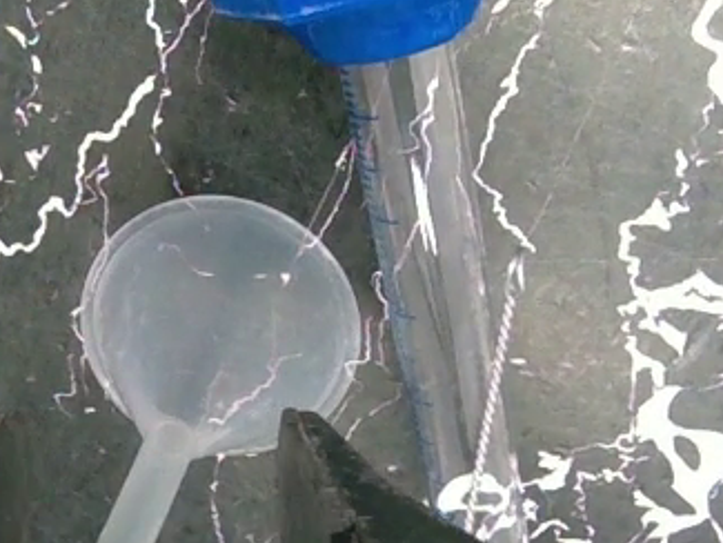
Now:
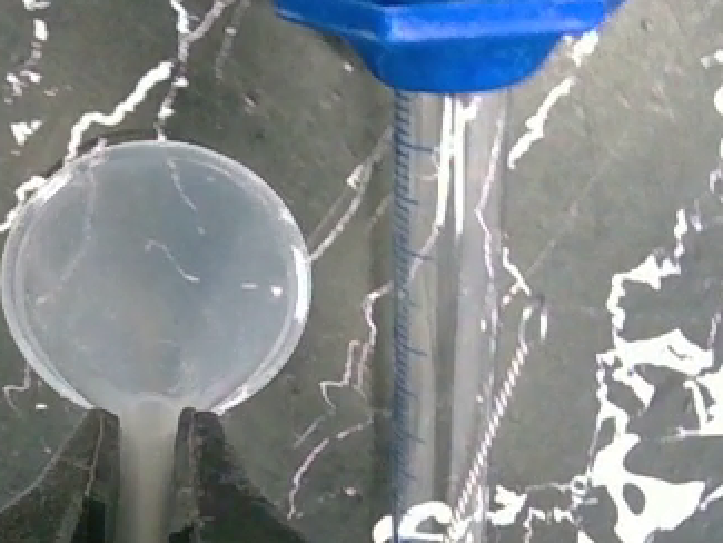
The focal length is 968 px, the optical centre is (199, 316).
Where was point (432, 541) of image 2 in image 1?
[480, 512]
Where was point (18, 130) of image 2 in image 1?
[31, 156]
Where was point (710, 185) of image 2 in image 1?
[705, 119]
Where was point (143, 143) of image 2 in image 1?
[142, 154]
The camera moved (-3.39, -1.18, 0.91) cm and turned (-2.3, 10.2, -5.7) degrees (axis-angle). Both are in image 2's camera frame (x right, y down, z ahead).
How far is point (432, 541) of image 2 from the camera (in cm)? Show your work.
In image 1: (480, 512)
Lens distortion: small
Without the rotation = (480, 512) rotated by (2.3, -10.2, 5.7) degrees = (282, 484)
Parallax in x = 282 - 432 = -150 px
Pixels from centre = 282 - 199 = 83 px
Depth = (focal length × move right - pixels from centre × move ahead) / parallax = (968 × (-3.39) - 83 × 0.91) / (-150) = (-3281.52 - 75.53) / (-150) = -3357.05 / (-150) = 22.4 cm
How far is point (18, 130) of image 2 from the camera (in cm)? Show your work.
In image 1: (31, 156)
Lens distortion: small
Without the rotation = (31, 156) rotated by (2.3, -10.2, 5.7) degrees = (-136, 81)
Parallax in x = -136 - 18 = -154 px
Pixels from centre = -136 - 199 = -335 px
Depth = (focal length × move right - pixels from centre × move ahead) / parallax = (968 × (-3.39) - (-335) × 0.91) / (-154) = (-3281.52 - (-304.85)) / (-154) = -2976.67 / (-154) = 19.3 cm
